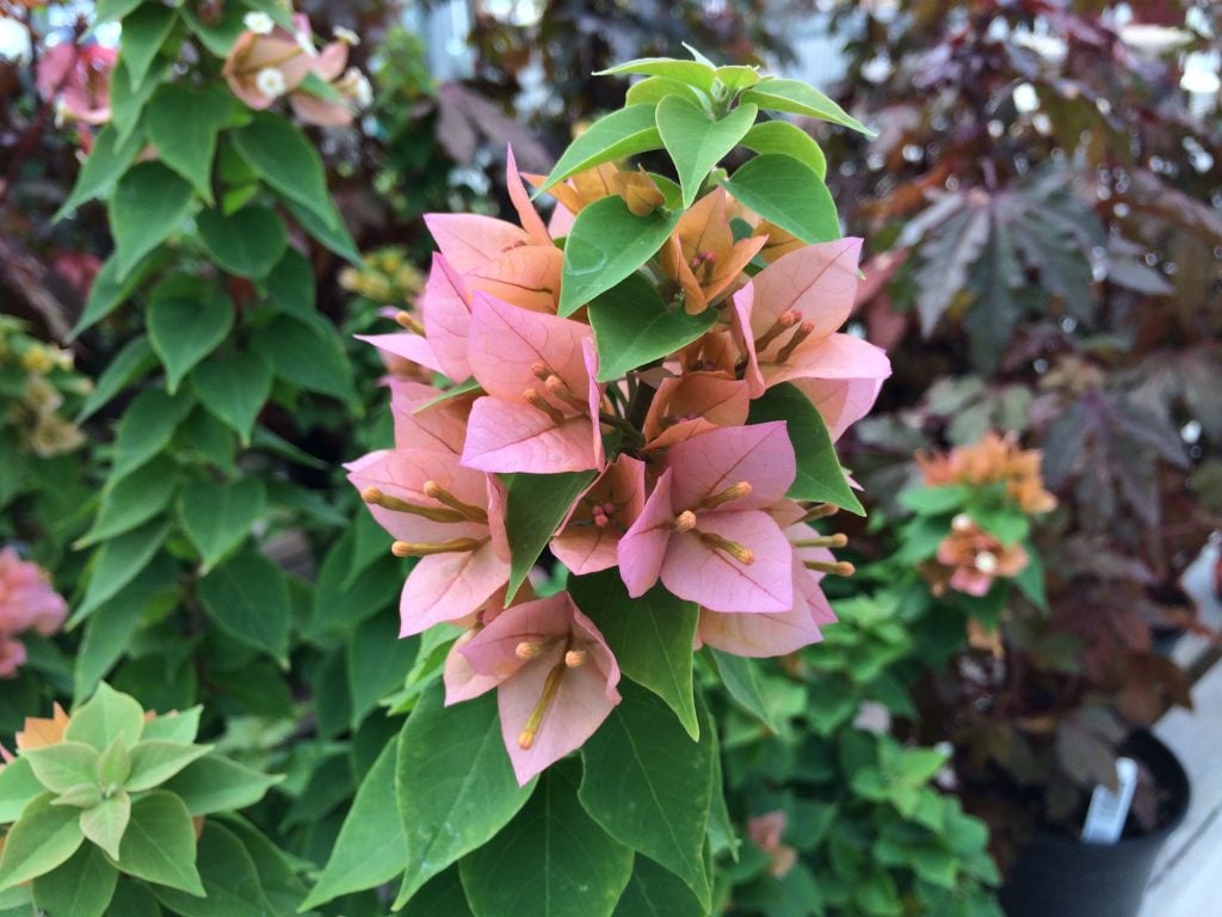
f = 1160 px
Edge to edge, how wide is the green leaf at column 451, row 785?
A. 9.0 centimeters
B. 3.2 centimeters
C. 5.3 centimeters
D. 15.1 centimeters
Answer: B
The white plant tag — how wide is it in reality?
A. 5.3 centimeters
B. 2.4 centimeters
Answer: B
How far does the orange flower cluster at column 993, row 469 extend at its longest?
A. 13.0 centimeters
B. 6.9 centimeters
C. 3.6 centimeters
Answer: B
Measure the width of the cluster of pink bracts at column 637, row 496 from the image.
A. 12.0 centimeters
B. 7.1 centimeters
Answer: A
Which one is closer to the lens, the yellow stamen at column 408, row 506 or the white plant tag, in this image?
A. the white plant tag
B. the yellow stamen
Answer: B
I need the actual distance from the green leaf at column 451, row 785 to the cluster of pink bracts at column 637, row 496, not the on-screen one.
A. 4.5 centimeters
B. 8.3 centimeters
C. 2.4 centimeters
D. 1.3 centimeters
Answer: B
